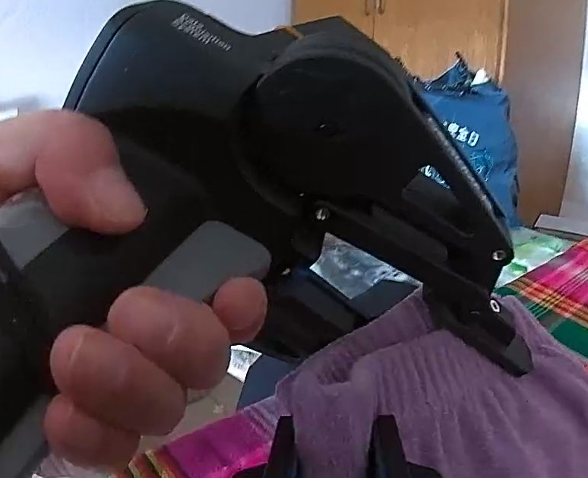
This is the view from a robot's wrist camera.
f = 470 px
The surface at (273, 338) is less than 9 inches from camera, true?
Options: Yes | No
Yes
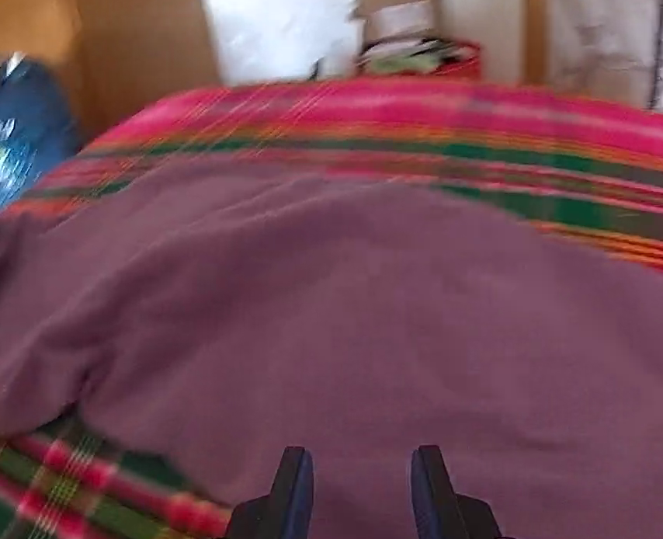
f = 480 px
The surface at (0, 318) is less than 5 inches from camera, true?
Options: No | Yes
No
